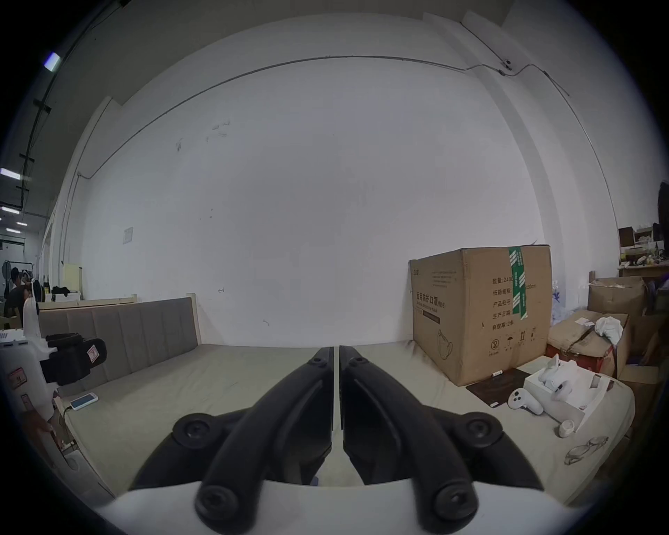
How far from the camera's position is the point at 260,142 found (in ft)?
4.168

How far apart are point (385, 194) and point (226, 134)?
4.733ft

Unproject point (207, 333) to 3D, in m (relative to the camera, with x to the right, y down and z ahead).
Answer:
(-0.944, 0.486, 1.227)

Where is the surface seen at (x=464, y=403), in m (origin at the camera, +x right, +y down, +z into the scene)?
(0.408, 0.425, 0.433)

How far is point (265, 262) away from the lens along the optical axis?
122.3 centimetres

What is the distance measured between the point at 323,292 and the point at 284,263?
0.988 ft

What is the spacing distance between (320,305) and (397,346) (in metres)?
0.526

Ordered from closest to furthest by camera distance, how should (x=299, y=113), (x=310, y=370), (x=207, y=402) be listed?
(x=310, y=370) < (x=207, y=402) < (x=299, y=113)

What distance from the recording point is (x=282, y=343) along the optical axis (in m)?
1.194

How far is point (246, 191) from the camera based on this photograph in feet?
4.117

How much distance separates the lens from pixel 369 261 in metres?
1.188

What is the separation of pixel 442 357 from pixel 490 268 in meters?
0.416

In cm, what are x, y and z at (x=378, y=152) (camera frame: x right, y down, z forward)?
(31.3, -81.0, 121.4)

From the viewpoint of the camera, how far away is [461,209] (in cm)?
116.5

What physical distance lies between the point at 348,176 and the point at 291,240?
56.7cm

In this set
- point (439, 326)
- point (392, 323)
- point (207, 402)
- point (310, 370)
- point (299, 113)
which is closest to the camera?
point (310, 370)

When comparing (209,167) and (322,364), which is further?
(209,167)

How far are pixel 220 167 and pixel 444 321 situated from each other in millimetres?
1798

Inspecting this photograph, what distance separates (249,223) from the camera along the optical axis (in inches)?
48.88

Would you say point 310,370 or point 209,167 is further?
point 209,167

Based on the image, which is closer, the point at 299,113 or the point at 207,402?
the point at 207,402

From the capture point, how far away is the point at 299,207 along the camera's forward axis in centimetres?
122.7

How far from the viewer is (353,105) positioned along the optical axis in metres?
1.245
